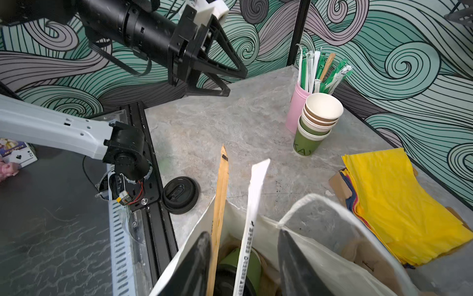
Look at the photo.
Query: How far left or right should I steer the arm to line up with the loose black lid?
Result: It comes to 15.4 centimetres to the left.
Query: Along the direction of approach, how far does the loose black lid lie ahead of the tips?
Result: 25.6 centimetres along the approach axis.
